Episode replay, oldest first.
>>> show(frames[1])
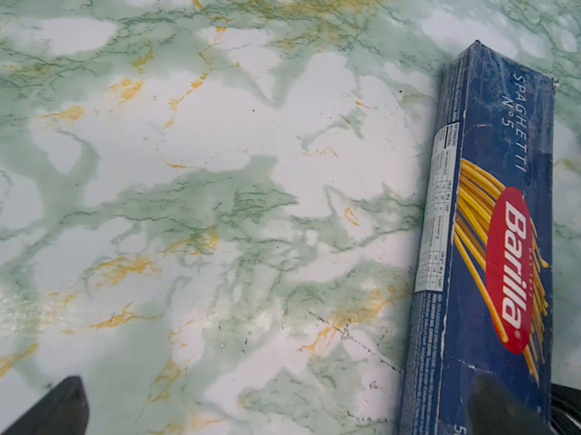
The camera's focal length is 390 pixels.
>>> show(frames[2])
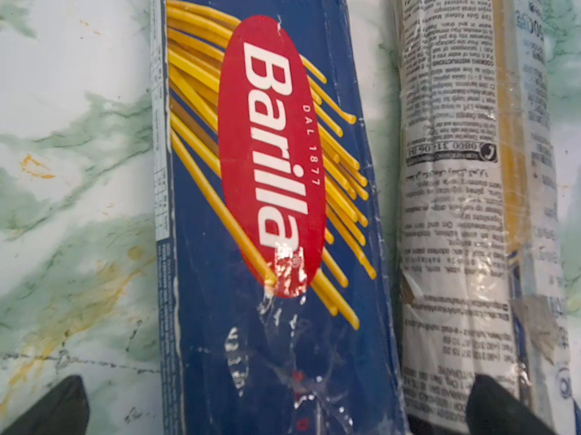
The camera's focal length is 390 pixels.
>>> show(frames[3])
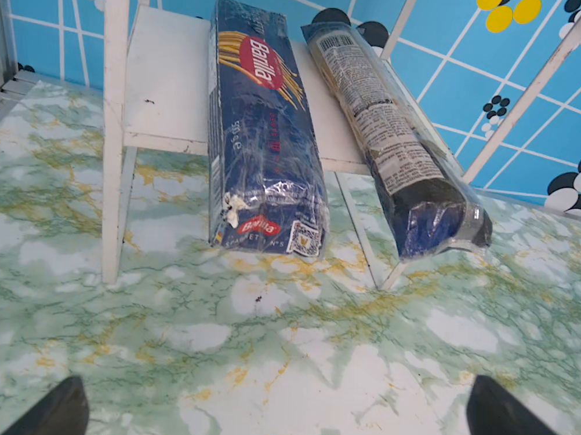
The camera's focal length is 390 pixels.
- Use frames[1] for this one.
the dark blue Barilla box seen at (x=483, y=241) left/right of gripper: Right
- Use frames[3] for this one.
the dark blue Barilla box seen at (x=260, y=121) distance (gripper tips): 155 mm
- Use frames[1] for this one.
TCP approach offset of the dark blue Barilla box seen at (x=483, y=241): 107 mm
